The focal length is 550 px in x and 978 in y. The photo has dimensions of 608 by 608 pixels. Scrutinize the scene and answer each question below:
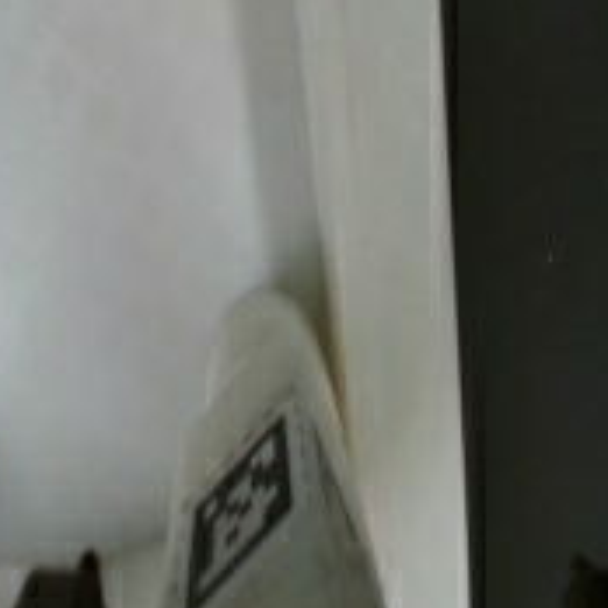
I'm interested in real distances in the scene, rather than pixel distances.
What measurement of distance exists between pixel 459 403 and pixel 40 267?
0.360ft

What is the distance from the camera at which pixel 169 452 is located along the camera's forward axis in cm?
15.8

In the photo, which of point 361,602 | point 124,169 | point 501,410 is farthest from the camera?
point 501,410

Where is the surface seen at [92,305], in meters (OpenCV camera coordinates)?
(-0.057, 0.000, 0.149)

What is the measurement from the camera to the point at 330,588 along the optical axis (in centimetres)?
7.3

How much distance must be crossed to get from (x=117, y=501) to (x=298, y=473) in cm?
8.7

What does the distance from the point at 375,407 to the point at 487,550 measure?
68 millimetres

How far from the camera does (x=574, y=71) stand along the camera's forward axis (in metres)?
0.155

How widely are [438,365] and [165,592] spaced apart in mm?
71

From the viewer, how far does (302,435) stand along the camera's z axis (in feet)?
0.322

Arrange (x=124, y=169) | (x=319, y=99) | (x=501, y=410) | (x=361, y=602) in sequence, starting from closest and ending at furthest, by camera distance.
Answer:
(x=361, y=602), (x=319, y=99), (x=124, y=169), (x=501, y=410)

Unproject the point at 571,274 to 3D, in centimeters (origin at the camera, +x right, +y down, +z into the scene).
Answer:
(7.9, -0.5, 16.5)

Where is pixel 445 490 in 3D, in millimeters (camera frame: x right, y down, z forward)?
(35, 26, 138)

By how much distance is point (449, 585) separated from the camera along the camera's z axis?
0.143 metres

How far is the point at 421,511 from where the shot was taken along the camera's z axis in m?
0.138

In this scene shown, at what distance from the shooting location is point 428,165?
0.124 meters

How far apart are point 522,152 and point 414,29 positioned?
5.5 centimetres

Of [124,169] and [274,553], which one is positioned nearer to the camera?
[274,553]

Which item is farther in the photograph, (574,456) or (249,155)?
(574,456)

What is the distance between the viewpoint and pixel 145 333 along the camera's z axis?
151mm

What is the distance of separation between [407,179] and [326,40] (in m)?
0.025

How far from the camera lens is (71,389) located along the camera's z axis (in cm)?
15.2

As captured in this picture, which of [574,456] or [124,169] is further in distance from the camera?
[574,456]
